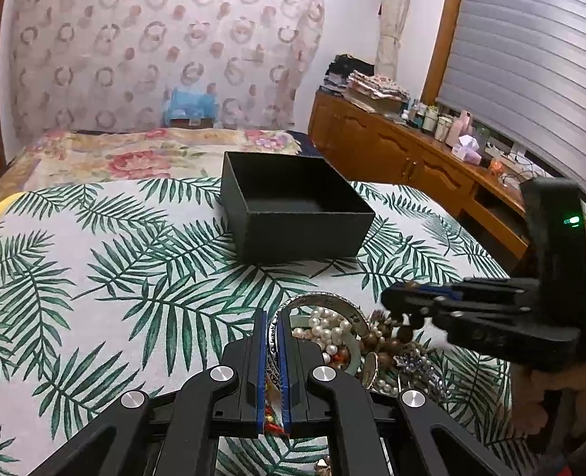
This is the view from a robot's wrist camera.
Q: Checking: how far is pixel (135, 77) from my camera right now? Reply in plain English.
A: Pixel (135, 77) lies at roughly 152 centimetres from the camera.
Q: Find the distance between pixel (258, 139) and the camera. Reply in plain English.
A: The distance between the lens and pixel (258, 139) is 140 centimetres.
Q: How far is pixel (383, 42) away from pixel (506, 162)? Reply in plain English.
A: From pixel (383, 42) to pixel (506, 162) it is 126 centimetres.
